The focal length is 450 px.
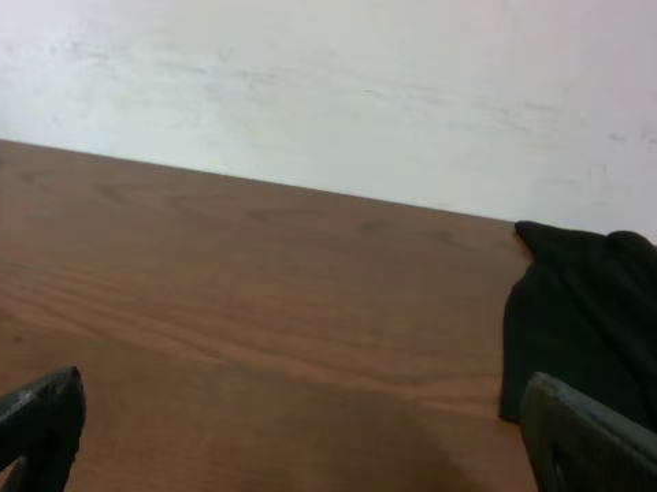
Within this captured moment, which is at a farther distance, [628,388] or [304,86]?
[304,86]

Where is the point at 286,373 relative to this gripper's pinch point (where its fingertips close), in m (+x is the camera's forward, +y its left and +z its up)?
(0.229, 0.025, -0.059)

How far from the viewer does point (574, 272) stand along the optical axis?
47.3 centimetres

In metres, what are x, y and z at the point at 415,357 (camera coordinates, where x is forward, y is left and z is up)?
(0.357, -0.068, -0.088)

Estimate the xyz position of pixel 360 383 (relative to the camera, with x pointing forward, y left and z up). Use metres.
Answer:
(0.326, -0.023, -0.100)

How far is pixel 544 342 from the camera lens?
384mm

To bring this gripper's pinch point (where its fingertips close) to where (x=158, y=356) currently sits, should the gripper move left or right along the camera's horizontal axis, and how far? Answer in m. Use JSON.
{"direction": "left", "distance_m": 0.120}

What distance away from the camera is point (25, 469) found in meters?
0.079

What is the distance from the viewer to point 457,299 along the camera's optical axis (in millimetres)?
433

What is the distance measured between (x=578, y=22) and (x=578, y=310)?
0.996 feet

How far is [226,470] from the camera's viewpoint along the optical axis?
25.3cm

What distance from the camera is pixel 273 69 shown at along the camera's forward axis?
1.773ft

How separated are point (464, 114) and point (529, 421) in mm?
499

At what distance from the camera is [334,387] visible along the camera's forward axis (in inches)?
12.53

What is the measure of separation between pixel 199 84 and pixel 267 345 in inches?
14.86

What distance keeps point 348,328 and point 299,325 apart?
4.1 centimetres

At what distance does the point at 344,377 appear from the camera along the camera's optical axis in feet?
1.074

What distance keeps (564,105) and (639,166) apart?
0.121 meters

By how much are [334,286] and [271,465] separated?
0.636 ft

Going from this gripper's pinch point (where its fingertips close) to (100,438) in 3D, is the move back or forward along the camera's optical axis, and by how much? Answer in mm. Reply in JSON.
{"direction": "forward", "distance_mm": 162}

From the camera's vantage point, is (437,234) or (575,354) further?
(437,234)

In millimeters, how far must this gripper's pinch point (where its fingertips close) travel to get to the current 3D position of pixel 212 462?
195

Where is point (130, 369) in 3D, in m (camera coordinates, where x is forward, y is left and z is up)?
(0.305, 0.140, -0.087)

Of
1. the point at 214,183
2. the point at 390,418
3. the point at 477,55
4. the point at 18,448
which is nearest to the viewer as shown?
the point at 18,448

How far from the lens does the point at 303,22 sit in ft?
1.676

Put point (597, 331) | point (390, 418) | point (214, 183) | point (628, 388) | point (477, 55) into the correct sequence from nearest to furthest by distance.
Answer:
point (390, 418) < point (628, 388) < point (597, 331) < point (477, 55) < point (214, 183)
